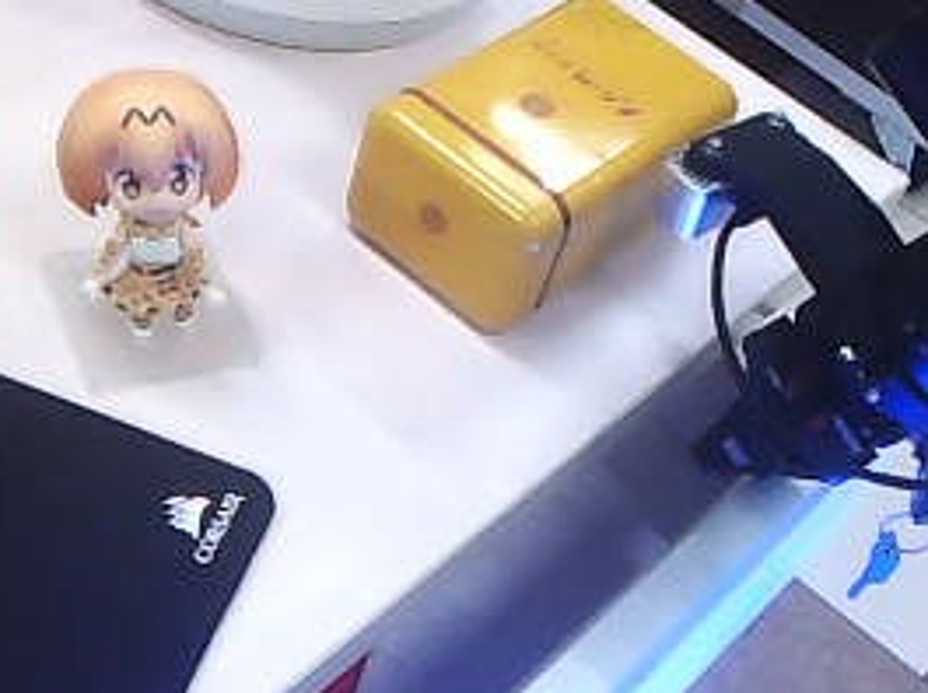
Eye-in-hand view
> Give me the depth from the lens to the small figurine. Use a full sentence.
Judging by eye, the small figurine is 47.8 cm from the camera.
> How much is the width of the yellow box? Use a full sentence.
To fit around the yellow box, the fingers should spread 8.7 cm.
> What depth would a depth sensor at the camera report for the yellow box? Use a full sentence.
The picture puts the yellow box at a depth of 55.4 cm.
